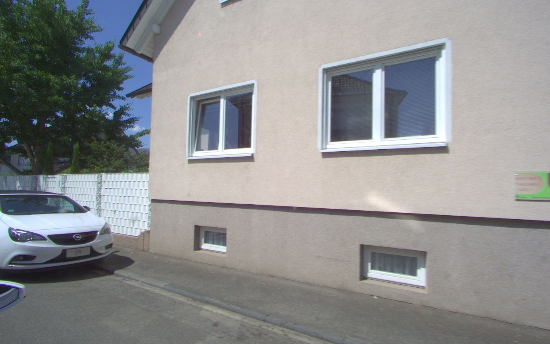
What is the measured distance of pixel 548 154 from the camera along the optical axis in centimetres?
325

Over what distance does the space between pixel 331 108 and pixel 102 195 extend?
7.25 m

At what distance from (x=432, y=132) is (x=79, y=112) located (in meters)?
17.2

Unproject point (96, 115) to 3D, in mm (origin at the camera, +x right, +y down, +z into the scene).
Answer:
(-7766, -2559, 12177)

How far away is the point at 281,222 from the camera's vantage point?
5021 mm

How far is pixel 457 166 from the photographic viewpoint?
369cm

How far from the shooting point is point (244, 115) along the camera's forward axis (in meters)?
9.59

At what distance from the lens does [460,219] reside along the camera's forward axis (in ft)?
12.1

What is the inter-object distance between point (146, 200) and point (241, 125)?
3805 millimetres

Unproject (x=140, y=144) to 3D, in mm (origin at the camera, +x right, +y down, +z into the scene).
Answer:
(-8811, -2068, 18340)

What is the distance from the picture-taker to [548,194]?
127 inches

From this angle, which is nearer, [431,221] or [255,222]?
[431,221]

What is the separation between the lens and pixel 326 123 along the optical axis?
4.74 meters

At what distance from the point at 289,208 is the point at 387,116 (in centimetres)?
218

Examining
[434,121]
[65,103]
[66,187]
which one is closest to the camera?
[434,121]

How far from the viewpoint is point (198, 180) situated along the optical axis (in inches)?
239

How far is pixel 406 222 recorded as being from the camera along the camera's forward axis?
3.99m

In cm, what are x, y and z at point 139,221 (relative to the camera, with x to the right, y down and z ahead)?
(-358, 112, 741)

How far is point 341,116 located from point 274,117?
1.19m

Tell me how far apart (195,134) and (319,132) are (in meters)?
3.07

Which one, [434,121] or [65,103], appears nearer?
[434,121]

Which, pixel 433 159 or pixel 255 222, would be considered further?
pixel 255 222

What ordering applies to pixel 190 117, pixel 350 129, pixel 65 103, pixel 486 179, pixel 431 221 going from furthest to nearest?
pixel 65 103, pixel 190 117, pixel 350 129, pixel 431 221, pixel 486 179
